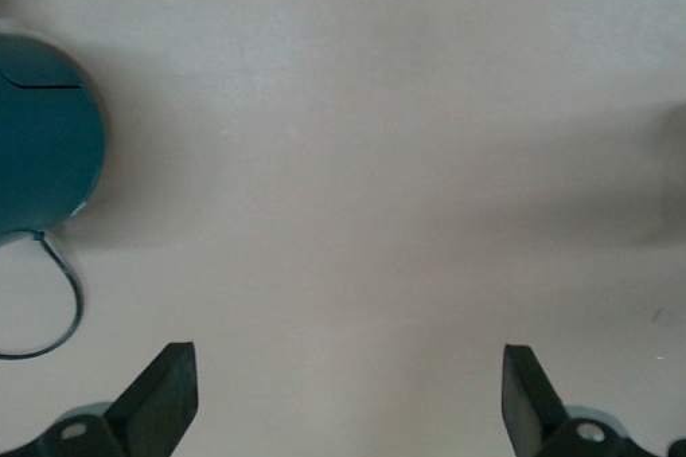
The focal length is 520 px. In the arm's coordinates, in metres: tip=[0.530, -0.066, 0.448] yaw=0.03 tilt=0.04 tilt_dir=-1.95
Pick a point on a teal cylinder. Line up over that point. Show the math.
Teal cylinder: pixel (26, 145)
Spot straight below the gripper: (380, 186)
Gap right in the picture ≈ -0.316 m
Gap up in the picture ≈ 0.062 m
Picture right, in the arm's axes = (cos(yaw), sin(yaw)) = (cos(0.03), sin(0.03)) = (1.000, 0.030)
Picture up, in the arm's axes = (-sin(yaw), cos(yaw)) = (-0.030, 1.000)
Move = gap right × picture right + gap up × picture up = -0.316 × (1.000, 0.030) + 0.062 × (-0.030, 1.000) = (-0.318, 0.053) m
Goal = tip + move = (0.530, -0.066) + (-0.318, 0.053) = (0.212, -0.013) m
Length of the move = √((-0.318)² + 0.053²) = 0.322 m
Lined up before the move (within 0.02 m)? 0.322 ≥ 0.02, so no
